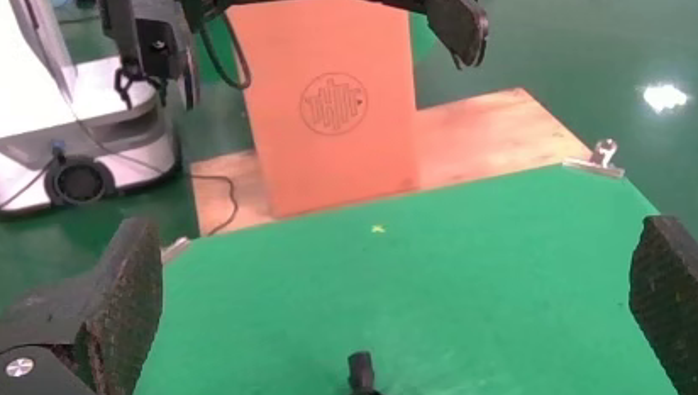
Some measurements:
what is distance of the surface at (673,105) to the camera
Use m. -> about 1.757 m
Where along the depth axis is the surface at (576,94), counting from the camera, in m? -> about 1.856 m
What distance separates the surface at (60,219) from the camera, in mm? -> about 1831 mm
